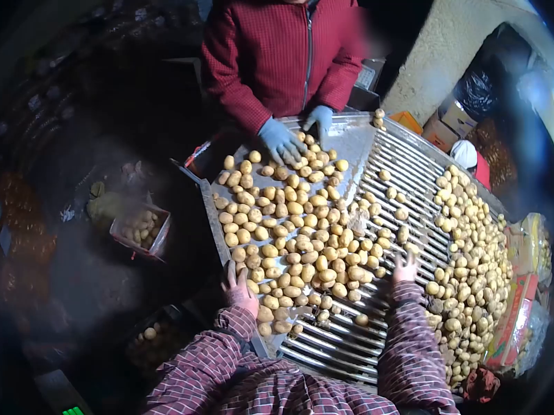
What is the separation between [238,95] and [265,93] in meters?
0.090

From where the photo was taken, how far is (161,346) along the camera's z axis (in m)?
0.583

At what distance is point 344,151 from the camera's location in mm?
763

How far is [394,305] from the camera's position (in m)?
0.435

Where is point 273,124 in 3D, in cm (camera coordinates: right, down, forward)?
(-1.0, -26.9, 65.6)

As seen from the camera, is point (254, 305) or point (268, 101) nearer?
point (254, 305)

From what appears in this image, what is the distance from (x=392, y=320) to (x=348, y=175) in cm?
48.9

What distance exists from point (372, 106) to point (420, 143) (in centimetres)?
50.5

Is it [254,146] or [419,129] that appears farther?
[419,129]

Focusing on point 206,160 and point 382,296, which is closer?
point 382,296

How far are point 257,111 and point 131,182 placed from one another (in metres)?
1.233

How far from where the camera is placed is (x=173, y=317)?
594 mm

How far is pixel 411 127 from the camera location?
1.116 m

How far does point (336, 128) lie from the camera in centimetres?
78.6

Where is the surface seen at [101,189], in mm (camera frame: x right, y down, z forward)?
(-1332, -127, 1205)

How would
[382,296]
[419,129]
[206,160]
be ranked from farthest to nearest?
1. [419,129]
2. [206,160]
3. [382,296]

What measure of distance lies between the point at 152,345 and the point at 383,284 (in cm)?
86.1

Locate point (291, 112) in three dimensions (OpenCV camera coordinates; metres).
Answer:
(0.052, -0.342, 0.711)

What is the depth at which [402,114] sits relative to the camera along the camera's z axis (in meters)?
1.152

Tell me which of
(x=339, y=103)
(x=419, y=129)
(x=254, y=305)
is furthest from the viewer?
(x=419, y=129)

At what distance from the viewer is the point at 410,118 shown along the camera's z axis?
112.3cm

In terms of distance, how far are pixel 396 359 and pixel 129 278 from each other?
5.153 ft

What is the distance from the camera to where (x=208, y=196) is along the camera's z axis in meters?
0.615
